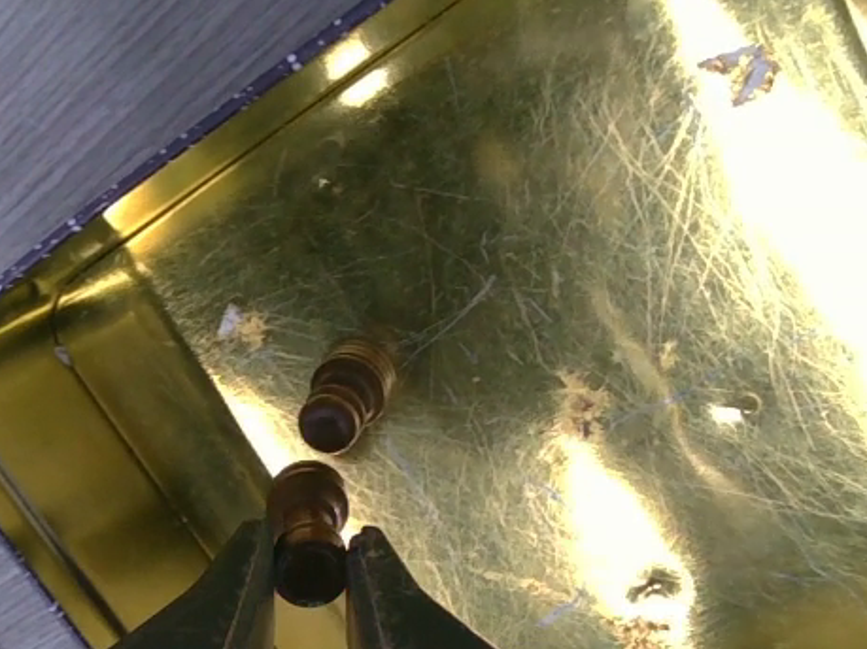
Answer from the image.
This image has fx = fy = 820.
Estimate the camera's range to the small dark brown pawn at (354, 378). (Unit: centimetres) 15.9 centimetres.
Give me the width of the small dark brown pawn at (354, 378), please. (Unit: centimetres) 1.5 centimetres.
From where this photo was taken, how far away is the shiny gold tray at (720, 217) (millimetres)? 147 millimetres.
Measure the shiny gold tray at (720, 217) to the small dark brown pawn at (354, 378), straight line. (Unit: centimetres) 7.3 centimetres.
